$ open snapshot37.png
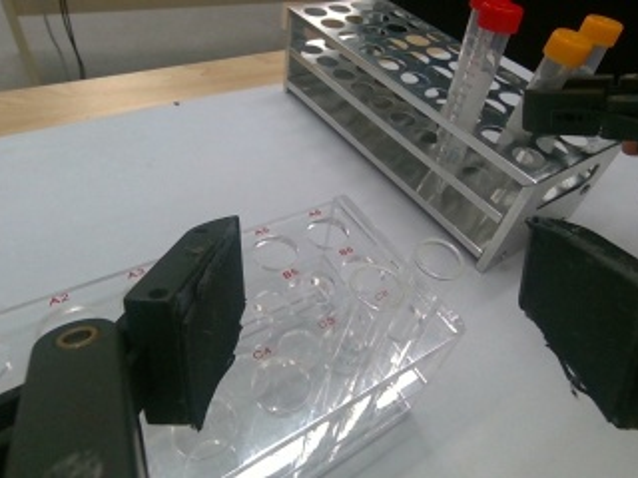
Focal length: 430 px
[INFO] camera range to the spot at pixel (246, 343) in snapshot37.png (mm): 140
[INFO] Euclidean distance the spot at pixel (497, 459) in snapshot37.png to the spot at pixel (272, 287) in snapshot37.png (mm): 131
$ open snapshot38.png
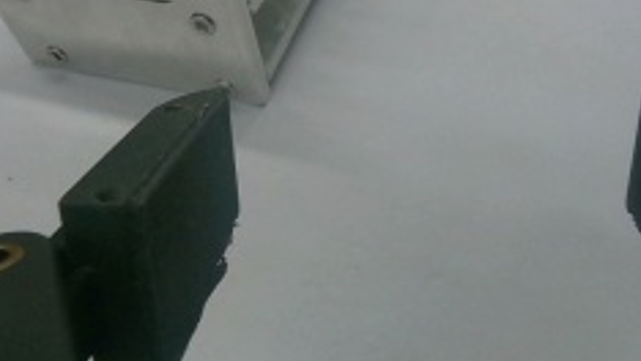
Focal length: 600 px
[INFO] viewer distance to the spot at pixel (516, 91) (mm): 208
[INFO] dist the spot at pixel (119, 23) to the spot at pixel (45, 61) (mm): 54
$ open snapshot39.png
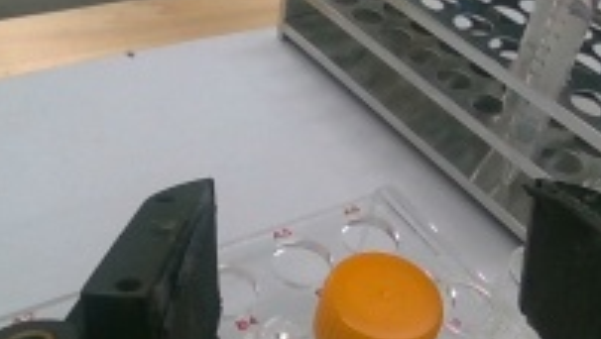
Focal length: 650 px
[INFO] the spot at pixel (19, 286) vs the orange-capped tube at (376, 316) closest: orange-capped tube at (376, 316)
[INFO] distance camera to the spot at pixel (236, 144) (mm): 333
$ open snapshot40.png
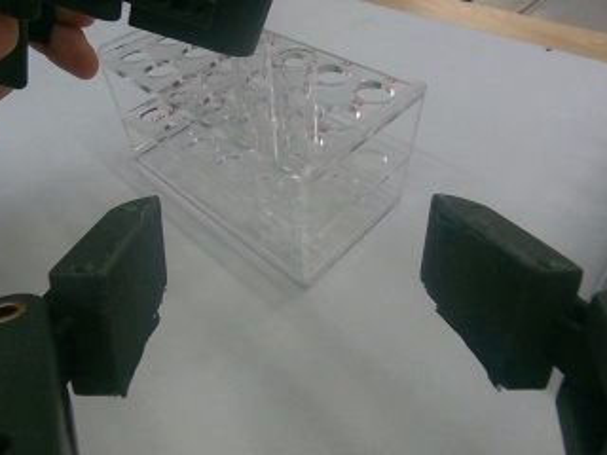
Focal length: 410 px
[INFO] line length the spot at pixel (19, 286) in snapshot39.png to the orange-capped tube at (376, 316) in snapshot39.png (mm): 188
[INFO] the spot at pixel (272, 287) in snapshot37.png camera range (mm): 157
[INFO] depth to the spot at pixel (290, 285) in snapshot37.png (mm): 158
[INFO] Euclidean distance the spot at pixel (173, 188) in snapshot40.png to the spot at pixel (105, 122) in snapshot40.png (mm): 98
